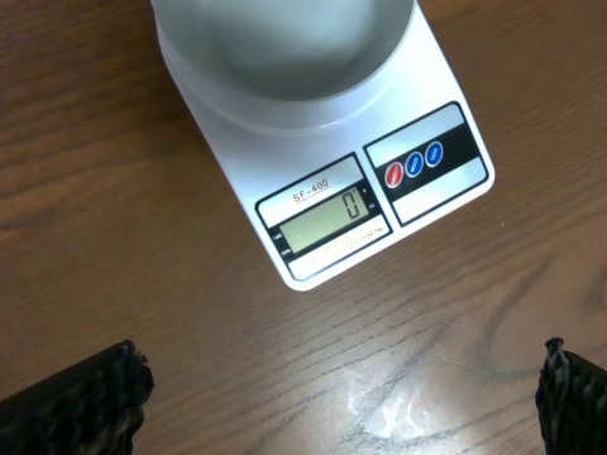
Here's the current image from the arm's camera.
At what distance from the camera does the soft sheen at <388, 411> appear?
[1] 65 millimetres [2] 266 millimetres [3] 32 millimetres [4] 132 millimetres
2

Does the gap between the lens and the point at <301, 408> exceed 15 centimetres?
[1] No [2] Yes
2

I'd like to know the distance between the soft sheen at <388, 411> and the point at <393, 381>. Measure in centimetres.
2.0 centimetres

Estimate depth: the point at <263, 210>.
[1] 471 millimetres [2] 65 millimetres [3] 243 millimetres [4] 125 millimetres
3

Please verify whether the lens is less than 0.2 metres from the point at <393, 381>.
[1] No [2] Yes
1

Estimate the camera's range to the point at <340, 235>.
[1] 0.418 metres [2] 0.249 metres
2

